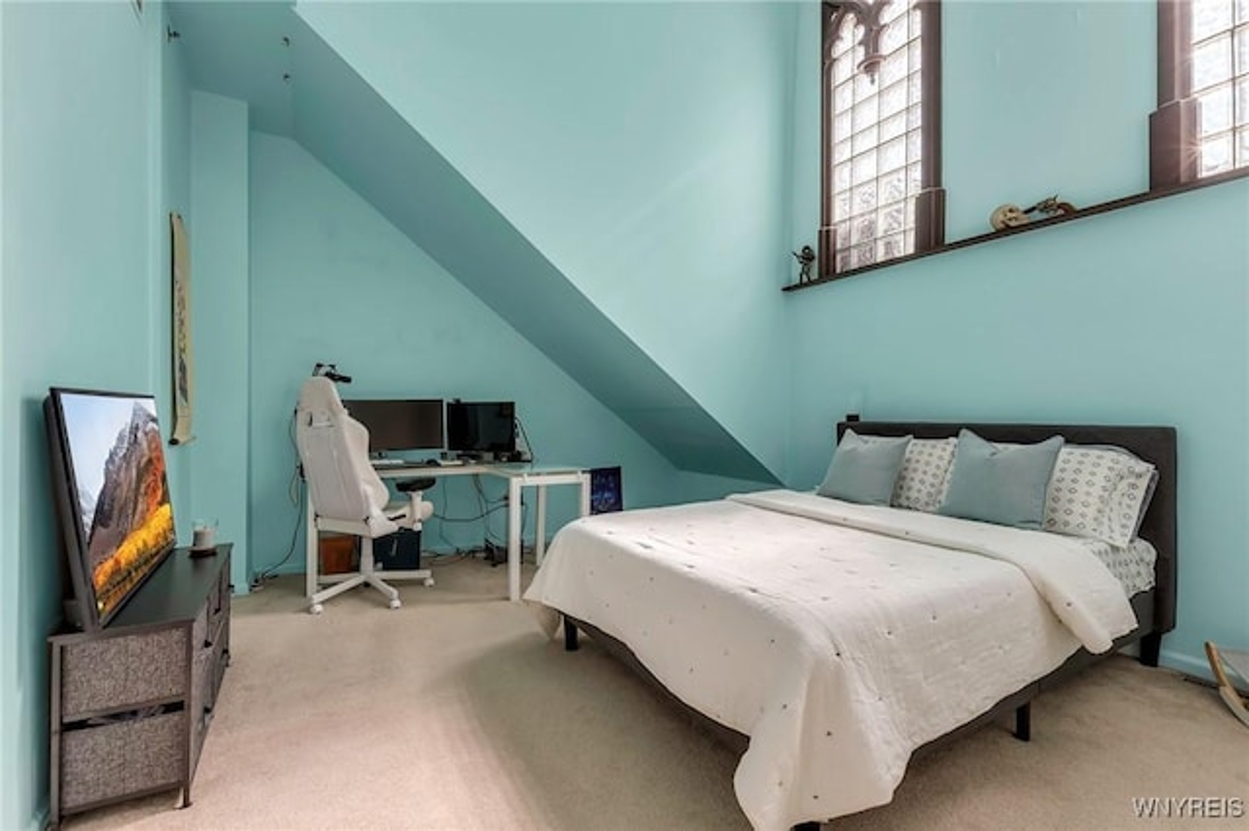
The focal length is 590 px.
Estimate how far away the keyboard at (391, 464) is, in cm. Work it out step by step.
Edge pixels: (372, 464), (406, 462)
Actual span ≈ 22.2 cm
Span in the image = √((406 − 372)² + (464 − 462)²) = 34 px
Depth = focal length × actual span ÷ span in the image = 590 × 22.2 ÷ 34 = 385.2 cm
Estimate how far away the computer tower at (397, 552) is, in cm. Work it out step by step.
Edge pixels: (373, 549), (421, 549)
Actual span ≈ 31.3 cm
Span in the image = 421 − 373 = 48 px
Depth = focal length × actual span ÷ span in the image = 590 × 31.3 ÷ 48 = 384.7 cm
